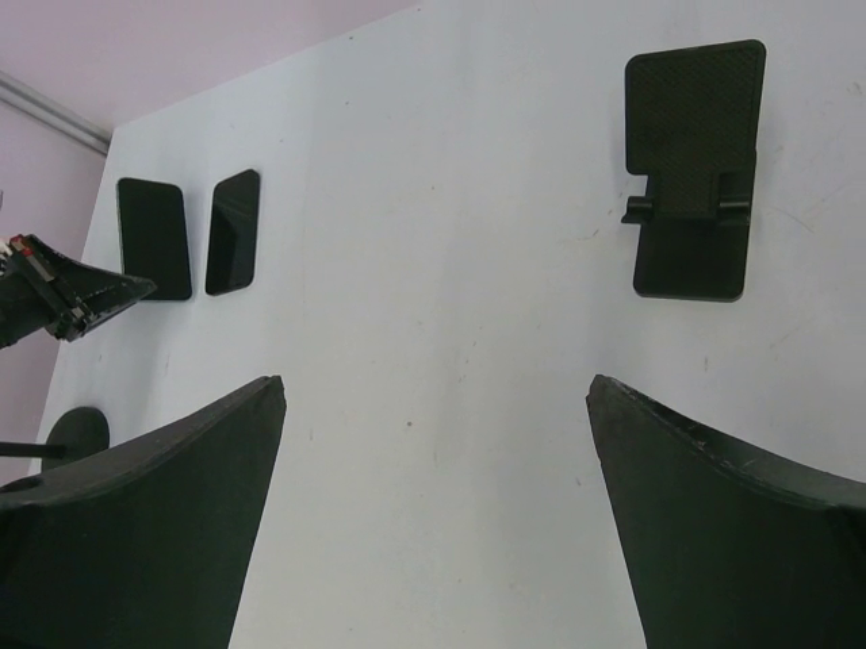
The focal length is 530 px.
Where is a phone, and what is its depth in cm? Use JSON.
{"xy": [154, 246], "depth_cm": 60.9}
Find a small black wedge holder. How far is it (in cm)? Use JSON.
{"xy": [693, 100], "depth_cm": 28.2}
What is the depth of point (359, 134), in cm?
56.8
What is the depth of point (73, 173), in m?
0.820
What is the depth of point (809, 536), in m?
0.061
